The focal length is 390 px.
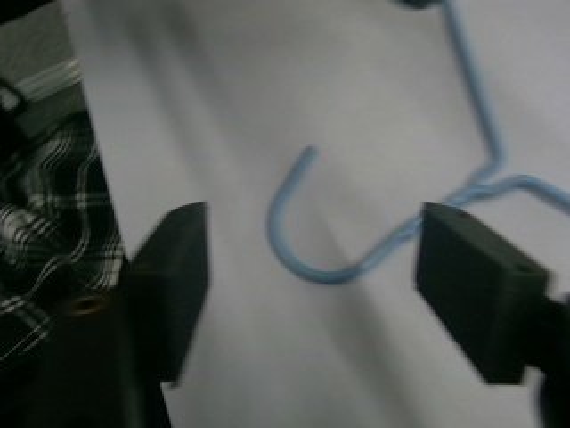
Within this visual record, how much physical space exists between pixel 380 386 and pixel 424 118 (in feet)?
0.368

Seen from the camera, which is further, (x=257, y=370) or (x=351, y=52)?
(x=351, y=52)

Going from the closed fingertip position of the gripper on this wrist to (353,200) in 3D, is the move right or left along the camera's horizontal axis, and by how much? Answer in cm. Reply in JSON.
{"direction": "right", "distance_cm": 2.2}

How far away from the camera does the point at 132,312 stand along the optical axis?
0.225ft

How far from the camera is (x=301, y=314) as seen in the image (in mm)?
147

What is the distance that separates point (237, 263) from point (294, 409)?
5.8 centimetres

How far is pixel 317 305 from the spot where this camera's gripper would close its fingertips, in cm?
4.6

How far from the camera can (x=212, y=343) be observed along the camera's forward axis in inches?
5.80

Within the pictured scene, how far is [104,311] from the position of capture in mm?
64

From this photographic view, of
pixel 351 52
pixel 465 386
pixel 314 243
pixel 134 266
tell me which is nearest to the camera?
pixel 134 266

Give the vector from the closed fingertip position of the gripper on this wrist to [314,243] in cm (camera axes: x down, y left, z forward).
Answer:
(0.5, -0.5, 4.5)

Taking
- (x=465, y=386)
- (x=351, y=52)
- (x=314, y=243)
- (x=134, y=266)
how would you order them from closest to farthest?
(x=134, y=266), (x=465, y=386), (x=314, y=243), (x=351, y=52)

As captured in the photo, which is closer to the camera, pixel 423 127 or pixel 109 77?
pixel 423 127

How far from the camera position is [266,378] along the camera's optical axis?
0.461ft

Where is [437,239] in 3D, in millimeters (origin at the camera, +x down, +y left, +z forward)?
(6, -35, 91)

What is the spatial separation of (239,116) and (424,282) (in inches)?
4.78

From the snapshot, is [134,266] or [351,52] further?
[351,52]

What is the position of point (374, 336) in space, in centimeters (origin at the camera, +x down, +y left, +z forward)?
(4.4, -3.3, 14.1)

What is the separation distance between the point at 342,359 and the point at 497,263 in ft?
0.274

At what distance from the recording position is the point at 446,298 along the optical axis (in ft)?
0.286

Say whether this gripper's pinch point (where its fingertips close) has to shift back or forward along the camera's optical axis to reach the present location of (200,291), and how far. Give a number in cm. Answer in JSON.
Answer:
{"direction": "back", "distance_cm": 2.1}

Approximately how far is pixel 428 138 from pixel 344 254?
6.3 centimetres

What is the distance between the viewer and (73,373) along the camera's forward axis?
5.2 cm

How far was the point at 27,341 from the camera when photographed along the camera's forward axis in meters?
0.181

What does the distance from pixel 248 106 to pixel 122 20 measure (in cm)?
10.0

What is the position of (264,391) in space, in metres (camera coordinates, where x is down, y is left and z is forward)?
(0.064, 0.007, 0.139)

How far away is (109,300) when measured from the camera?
0.219ft
